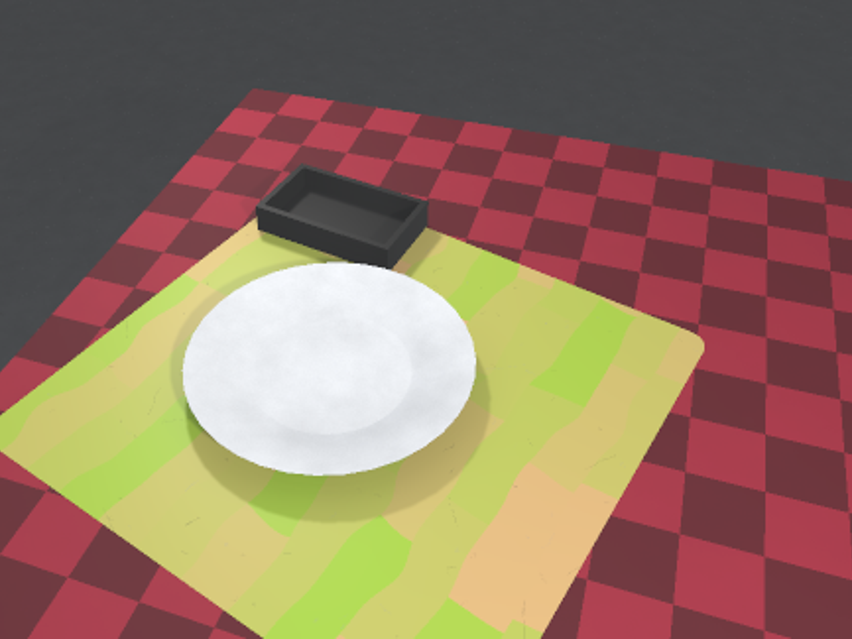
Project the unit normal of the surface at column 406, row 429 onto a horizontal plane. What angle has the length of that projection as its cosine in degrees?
~72 deg.
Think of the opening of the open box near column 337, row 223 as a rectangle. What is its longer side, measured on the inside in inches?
~4.4 inches.
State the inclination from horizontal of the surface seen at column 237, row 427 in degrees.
~18 deg.
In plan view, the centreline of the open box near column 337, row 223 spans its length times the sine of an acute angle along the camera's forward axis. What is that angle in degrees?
~26 deg.
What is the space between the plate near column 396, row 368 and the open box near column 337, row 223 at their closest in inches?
~0.5 inches.
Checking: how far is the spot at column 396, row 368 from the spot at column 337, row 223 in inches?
~6.7 inches.
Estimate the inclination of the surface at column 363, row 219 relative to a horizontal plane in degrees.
~0 deg.
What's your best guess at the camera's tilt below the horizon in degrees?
~43 deg.
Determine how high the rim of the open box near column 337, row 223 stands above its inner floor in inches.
~0.8 inches.
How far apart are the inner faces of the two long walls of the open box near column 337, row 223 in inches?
~2.4 inches.
